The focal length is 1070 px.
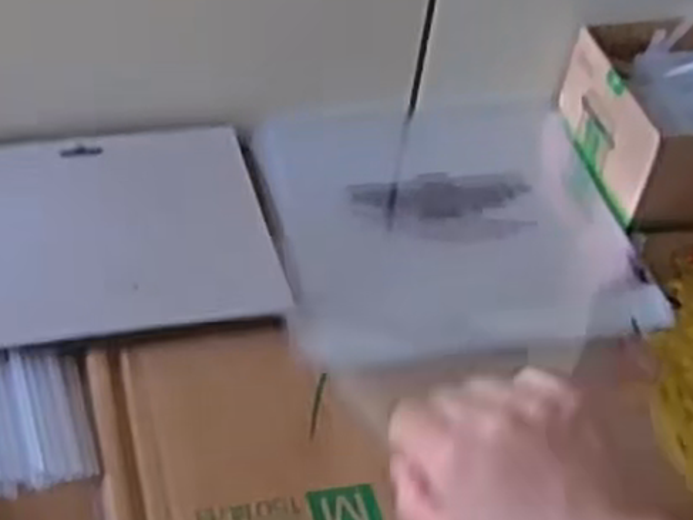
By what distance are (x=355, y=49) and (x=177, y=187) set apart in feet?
0.557

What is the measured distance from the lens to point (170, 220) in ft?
2.062

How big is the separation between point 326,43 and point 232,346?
0.825 ft

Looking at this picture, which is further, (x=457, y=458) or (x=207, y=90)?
(x=207, y=90)

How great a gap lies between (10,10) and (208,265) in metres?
0.217

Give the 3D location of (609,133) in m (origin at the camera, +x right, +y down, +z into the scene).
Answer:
(0.165, -0.078, 0.696)

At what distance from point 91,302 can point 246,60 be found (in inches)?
9.11

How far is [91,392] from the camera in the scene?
1.785 feet

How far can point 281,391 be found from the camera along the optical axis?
560 millimetres

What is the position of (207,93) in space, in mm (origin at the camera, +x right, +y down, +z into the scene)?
(-96, -112, 743)

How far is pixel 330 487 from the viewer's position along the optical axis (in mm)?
522

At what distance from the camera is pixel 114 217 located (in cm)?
62.8

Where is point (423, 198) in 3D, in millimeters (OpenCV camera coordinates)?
(47, -37, 682)

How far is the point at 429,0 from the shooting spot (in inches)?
27.75

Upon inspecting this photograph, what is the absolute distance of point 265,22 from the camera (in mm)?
731

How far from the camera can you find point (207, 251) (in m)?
0.615

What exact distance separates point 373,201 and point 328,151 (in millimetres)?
91

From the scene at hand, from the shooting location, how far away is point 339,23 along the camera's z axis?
73.2 cm

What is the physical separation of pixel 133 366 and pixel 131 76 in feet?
0.801
